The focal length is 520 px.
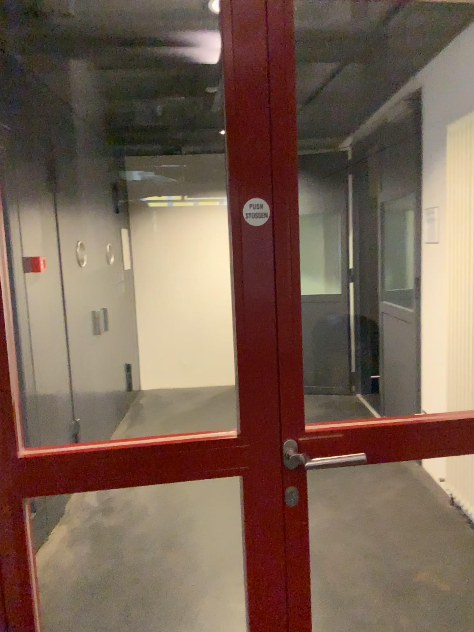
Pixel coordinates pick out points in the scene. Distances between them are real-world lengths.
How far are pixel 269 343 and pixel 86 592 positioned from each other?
6.15 ft

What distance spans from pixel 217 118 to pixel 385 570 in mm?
2834

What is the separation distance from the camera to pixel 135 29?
95.9 inches

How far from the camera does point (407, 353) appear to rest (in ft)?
12.3

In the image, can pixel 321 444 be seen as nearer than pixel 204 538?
Yes

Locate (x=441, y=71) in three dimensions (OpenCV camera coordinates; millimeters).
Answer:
(1124, -1296, 2863)

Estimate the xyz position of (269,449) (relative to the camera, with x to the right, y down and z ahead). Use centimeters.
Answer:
(8, 32, 119)

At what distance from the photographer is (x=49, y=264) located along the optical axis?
3.13 meters

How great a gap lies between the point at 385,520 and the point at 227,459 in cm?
206

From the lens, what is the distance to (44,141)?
3189mm

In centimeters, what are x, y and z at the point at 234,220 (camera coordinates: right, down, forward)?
(0, -19, 114)

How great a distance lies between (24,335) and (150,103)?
74.3 inches

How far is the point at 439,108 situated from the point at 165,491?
2835 mm

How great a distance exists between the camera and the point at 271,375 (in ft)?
3.82

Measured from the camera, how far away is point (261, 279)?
1145mm

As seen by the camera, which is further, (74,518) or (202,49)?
(74,518)

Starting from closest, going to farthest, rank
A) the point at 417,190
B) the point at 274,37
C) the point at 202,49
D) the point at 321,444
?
the point at 274,37 → the point at 321,444 → the point at 202,49 → the point at 417,190

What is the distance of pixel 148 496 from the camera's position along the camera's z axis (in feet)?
10.9

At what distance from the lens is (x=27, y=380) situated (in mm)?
2902

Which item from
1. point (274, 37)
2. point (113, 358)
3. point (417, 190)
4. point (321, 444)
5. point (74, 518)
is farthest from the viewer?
point (113, 358)

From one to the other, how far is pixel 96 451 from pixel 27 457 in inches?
5.7

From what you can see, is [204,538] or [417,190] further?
[417,190]

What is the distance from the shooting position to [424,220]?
123 inches
